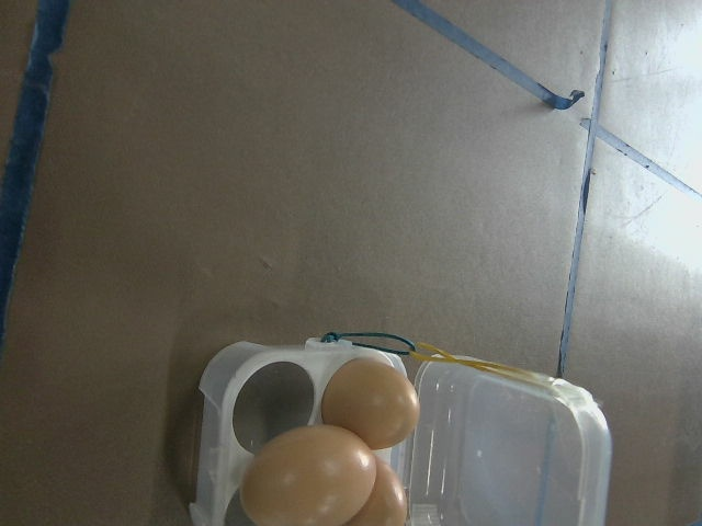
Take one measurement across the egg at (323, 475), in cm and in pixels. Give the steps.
Real size ≈ 5.5 cm
Opposite edges: (244, 475), (374, 475)
Size in pixels = 374 - 244 = 130 px
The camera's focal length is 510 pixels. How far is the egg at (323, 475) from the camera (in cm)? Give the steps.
Depth = focal length · real size / size in pixels = 510 · 5.5 / 130 = 21.6 cm
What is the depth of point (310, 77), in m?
0.266
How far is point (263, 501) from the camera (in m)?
0.200
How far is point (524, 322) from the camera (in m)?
0.397
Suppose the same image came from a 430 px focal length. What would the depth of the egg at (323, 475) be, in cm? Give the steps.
Depth = focal length · real size / size in pixels = 430 · 5.5 / 130 = 18.2 cm
